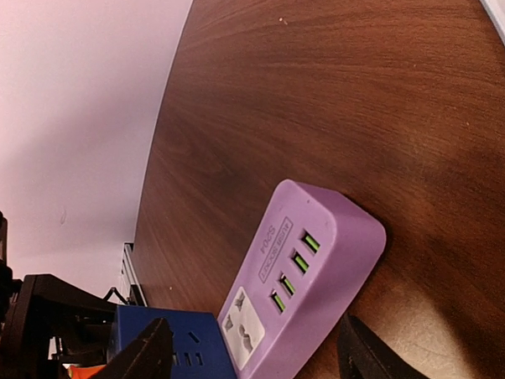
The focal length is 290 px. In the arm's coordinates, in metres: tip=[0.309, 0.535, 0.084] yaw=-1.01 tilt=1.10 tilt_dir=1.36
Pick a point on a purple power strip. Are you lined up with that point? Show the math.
Purple power strip: at (317, 246)
Where the gripper would land if it went straight down: (301, 323)
Offset right in the image ≈ 0.013 m
Offset up in the image ≈ 0.032 m
Image right, in the arm's axes = (cos(yaw), sin(yaw)) = (cos(-1.01), sin(-1.01)) = (0.532, -0.847)
Image up, in the arm's axes = (-sin(yaw), cos(yaw)) = (0.847, 0.532)
Move = offset right × image right + offset up × image up = 0.013 × (0.532, -0.847) + 0.032 × (0.847, 0.532) = (0.034, 0.006) m
Target = tip + move = (0.309, 0.535) + (0.034, 0.006) = (0.343, 0.541) m
Distance to move = √(0.034² + 0.006²) = 0.035 m
Lined up (within 0.02 m)? 0.035 ≥ 0.02, so no
